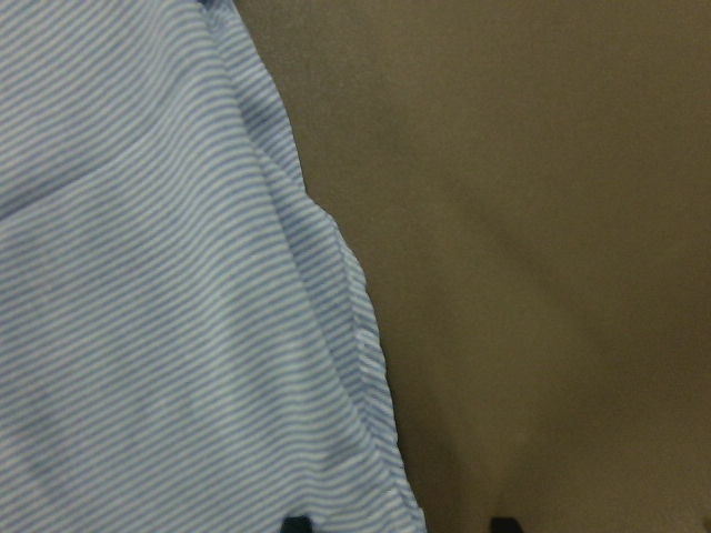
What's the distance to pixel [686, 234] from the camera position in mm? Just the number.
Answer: 156
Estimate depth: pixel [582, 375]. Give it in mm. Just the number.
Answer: 153
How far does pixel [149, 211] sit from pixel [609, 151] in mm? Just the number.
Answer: 138
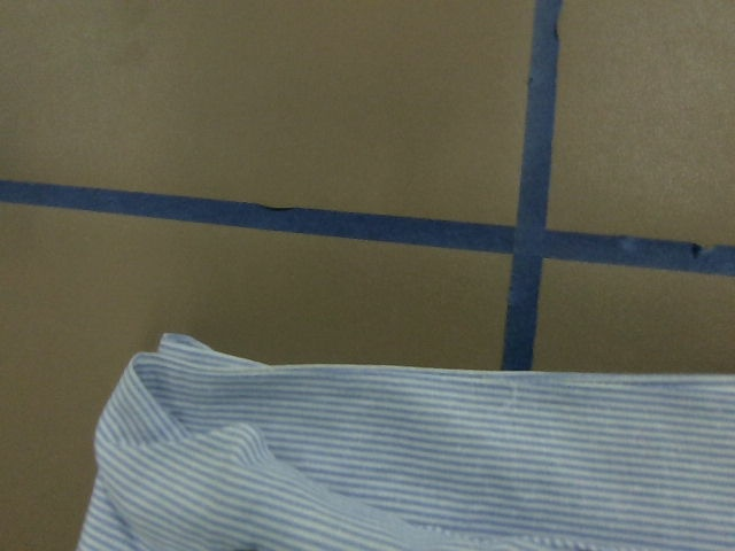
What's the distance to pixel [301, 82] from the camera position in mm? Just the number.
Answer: 212
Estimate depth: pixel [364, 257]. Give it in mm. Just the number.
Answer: 192
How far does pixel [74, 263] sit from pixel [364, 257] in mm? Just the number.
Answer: 120
